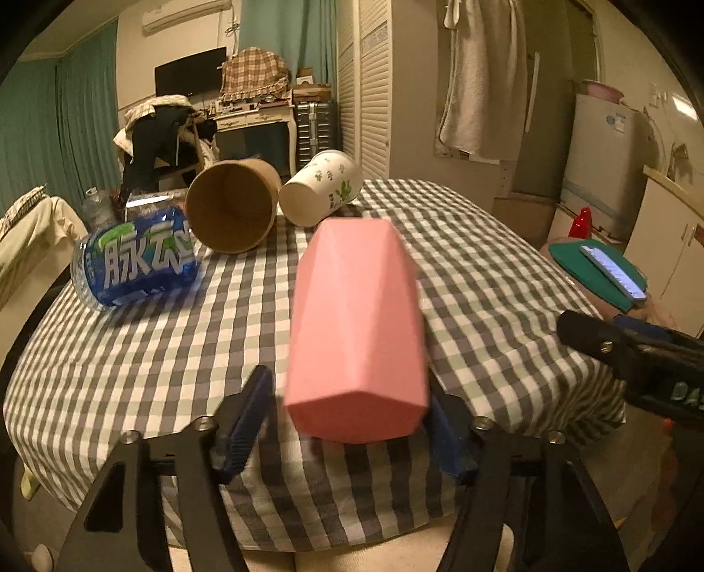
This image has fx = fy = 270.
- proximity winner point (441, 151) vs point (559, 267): Point (559, 267).
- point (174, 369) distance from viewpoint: 0.137 m.
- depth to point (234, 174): 0.229 m.
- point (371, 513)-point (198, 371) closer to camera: Point (371, 513).
